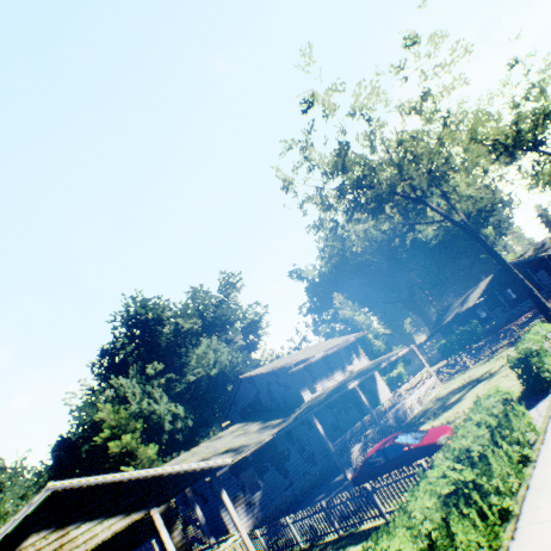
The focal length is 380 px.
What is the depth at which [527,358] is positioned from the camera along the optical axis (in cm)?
1386

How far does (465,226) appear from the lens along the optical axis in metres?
27.3

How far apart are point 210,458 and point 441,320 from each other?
4888cm

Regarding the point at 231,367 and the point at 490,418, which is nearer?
the point at 490,418

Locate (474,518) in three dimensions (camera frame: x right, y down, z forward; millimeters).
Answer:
(3976, 4875, 7073)

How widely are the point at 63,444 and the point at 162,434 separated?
12.7 metres

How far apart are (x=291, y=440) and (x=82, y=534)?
16.7 m

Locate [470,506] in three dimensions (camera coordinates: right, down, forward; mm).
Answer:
(4352, 5167, 7903)

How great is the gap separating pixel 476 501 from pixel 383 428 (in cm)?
1796

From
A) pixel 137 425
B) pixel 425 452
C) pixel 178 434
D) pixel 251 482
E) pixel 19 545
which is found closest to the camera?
pixel 19 545

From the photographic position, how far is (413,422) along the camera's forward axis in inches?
979

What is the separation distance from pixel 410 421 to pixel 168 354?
32705 millimetres

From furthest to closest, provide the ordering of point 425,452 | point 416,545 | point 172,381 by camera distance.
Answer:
point 172,381 → point 425,452 → point 416,545

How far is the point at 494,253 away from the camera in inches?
1039

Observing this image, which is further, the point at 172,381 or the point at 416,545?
the point at 172,381

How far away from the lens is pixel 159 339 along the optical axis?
49490mm

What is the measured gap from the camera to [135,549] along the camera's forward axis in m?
16.5

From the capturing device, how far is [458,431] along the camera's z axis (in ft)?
31.3

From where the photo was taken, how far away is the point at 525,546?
21.2 ft

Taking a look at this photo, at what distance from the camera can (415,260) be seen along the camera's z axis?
2888 inches

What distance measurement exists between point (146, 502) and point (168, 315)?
37.7 meters

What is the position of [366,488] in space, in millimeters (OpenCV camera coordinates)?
(3128, 7282, 12448)

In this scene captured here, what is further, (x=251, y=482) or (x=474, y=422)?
(x=251, y=482)
